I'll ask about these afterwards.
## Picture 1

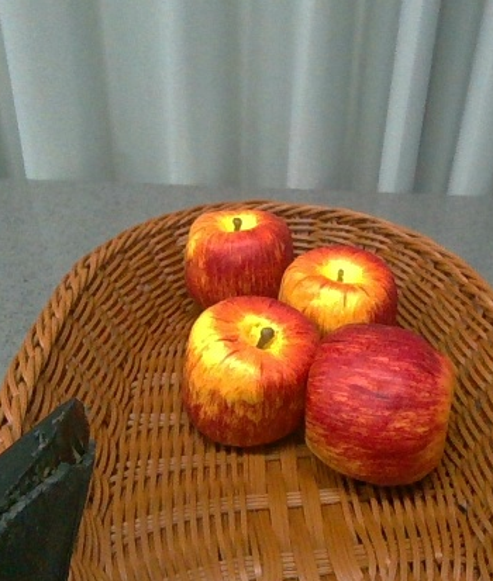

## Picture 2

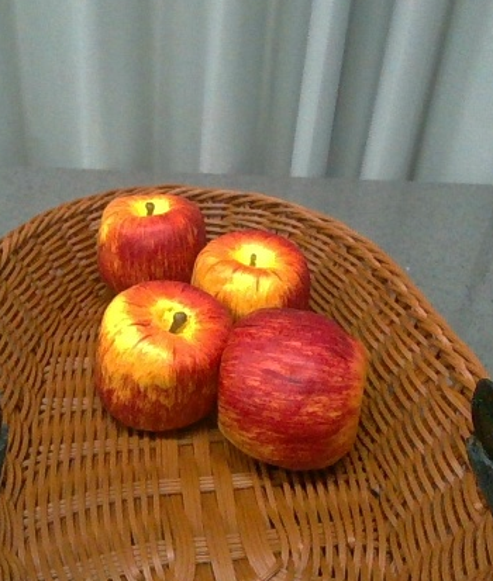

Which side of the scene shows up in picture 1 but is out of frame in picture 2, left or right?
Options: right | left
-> left
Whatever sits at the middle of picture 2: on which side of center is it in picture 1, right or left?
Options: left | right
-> right
